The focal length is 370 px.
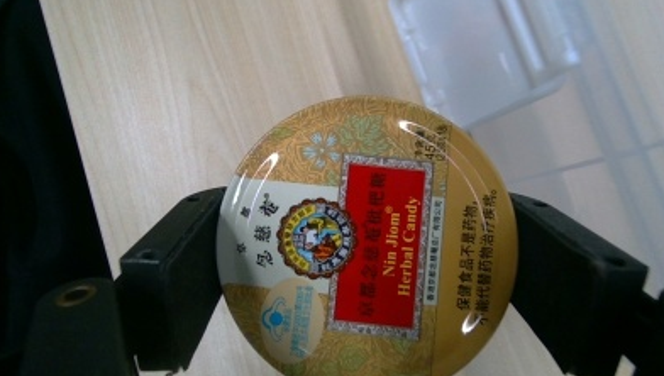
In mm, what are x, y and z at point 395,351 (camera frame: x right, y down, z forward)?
(14, 35, 80)

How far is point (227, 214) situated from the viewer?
8.3 centimetres

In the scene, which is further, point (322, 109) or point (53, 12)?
point (53, 12)

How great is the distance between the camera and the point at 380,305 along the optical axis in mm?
80

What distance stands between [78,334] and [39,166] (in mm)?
255

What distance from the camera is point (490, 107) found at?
0.137 metres

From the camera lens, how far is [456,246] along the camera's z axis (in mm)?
80

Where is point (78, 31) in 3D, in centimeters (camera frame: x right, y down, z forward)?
(-14.5, -9.0, 20.4)

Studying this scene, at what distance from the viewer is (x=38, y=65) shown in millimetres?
245

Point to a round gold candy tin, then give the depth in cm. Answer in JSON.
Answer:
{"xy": [368, 241], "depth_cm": 8.1}

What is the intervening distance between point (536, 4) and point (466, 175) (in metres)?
0.072

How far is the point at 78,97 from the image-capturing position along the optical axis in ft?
0.656

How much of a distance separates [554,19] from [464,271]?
83mm

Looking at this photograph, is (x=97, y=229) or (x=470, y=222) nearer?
(x=470, y=222)

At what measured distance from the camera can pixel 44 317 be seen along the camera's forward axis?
5.6 cm

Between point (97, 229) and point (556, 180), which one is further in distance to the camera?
point (97, 229)

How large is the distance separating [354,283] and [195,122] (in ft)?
0.513

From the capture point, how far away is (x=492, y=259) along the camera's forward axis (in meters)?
0.081
